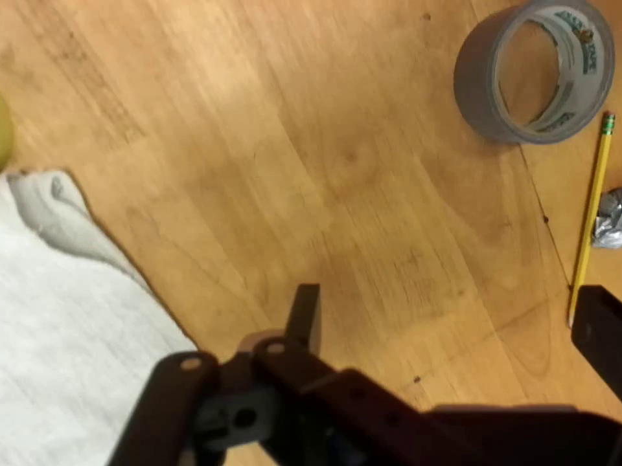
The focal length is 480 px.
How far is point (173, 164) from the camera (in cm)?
30.9
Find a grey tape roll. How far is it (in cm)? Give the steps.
Location: (575, 24)
Opposite edges: (454, 72), (613, 72)
Size in pixels = 613 − 454 = 159 px
Physical size ≈ 10.2 cm
Depth = focal length × physical size / size in pixels = 480 × 10.2 / 159 = 30.8 cm
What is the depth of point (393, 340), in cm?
38.2
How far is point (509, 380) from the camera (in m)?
0.420
